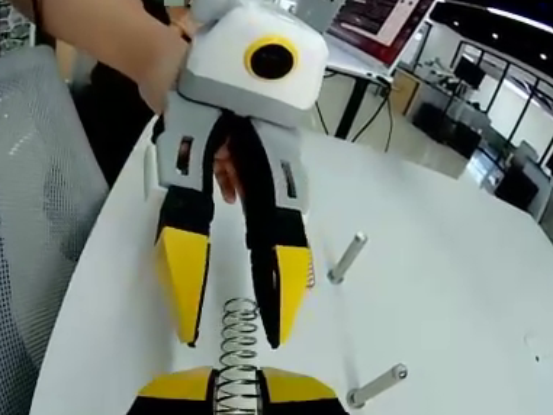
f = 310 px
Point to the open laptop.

(x=383, y=18)

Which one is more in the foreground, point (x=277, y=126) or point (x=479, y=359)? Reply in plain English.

Of point (x=479, y=359) and point (x=277, y=126), the one nearer the lens is point (x=277, y=126).

